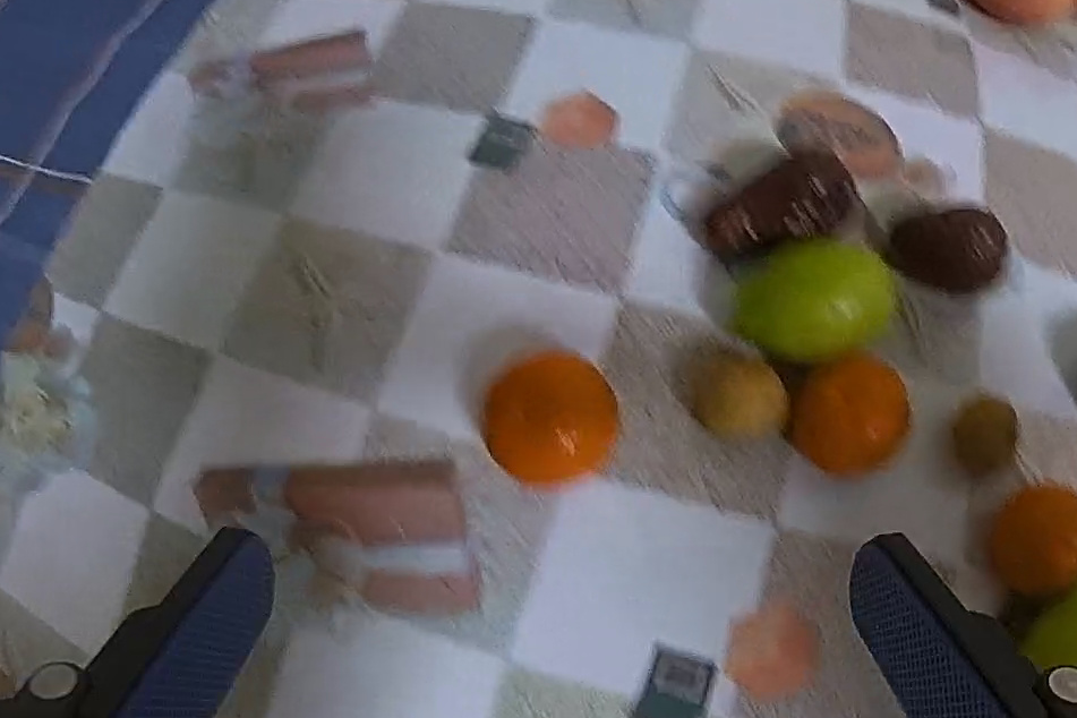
### Quick check: width of the small orange near (553, 409)? Tell me briefly.
The small orange near (553, 409) is approximately 38 mm in width.

### In this image, is the small yellow fruit near (742, 399) narrower than 50 mm? Reply YES or NO.
YES.

### Find the distance between the green fruit near (823, 296) and the camera. Use a full sentence.
The photo places the green fruit near (823, 296) at a depth of 197 mm.

